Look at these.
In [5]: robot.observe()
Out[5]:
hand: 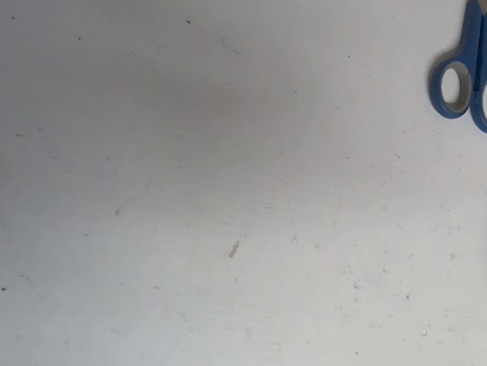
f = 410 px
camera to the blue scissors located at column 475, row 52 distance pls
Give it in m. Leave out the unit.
0.239
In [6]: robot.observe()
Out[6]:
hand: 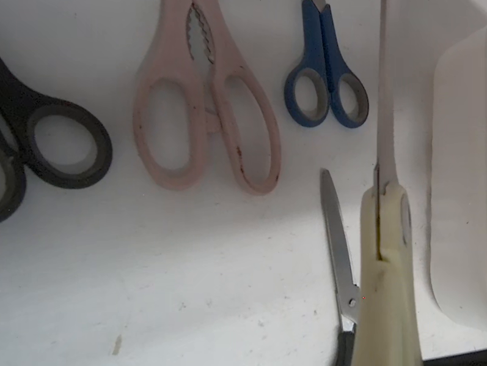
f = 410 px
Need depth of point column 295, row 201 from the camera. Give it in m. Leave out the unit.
0.252
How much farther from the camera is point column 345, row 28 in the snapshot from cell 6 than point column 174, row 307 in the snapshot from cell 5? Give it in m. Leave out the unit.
0.090
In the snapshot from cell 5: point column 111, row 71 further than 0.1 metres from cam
yes
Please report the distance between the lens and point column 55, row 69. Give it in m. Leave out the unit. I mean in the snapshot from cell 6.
0.211
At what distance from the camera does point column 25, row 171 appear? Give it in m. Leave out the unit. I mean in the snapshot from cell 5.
0.191
